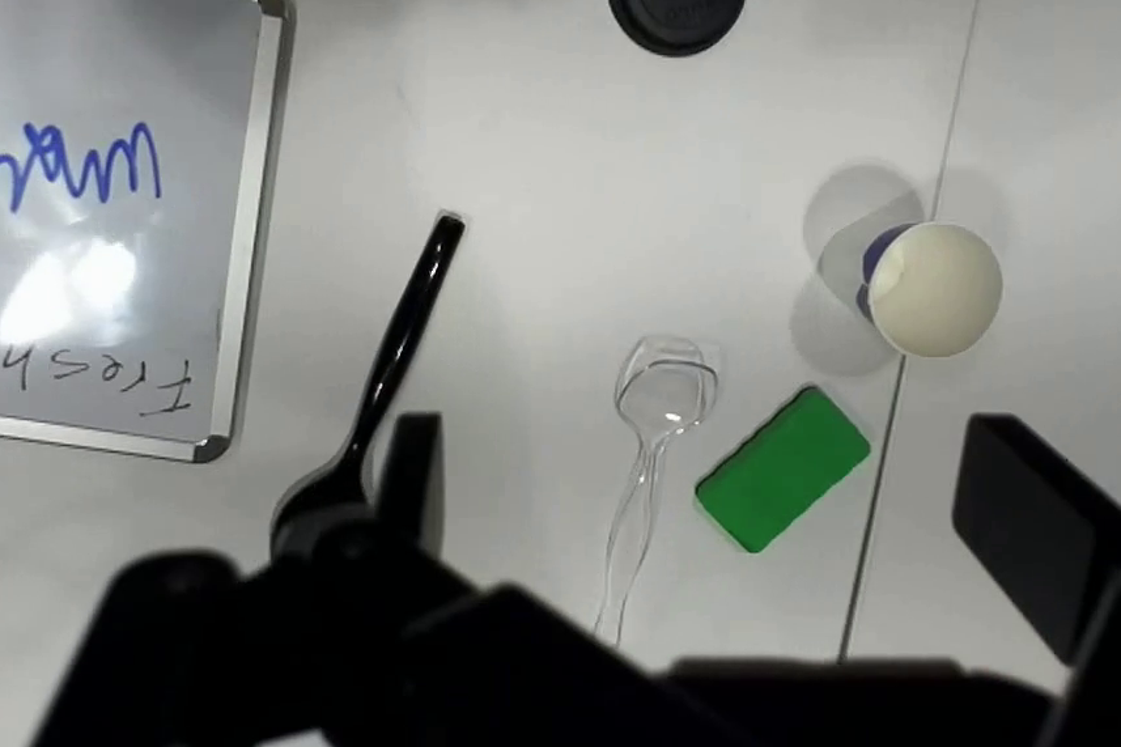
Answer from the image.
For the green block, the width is 0.060m.
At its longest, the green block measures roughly 0.103m.
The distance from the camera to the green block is 0.602m.
